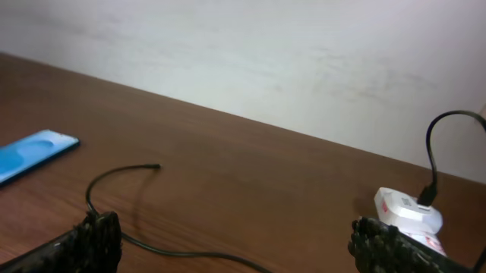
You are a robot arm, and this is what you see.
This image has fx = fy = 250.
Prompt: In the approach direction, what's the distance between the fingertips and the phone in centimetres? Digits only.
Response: 24.4

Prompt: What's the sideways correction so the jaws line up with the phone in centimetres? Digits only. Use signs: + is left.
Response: 32.4

